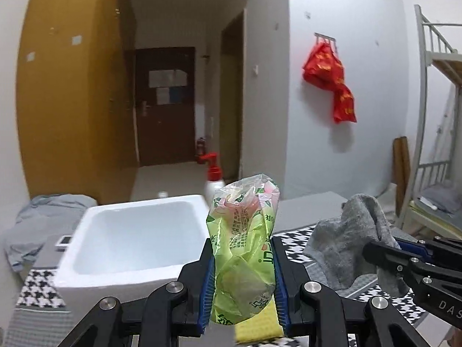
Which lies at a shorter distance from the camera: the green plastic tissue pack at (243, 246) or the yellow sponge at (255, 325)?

Closer: the green plastic tissue pack

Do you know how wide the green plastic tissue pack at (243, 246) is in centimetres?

2.9cm or so.

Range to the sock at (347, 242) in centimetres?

The sock at (347, 242) sits about 18.3cm away.

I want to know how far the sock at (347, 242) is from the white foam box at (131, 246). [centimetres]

About 29.5cm.

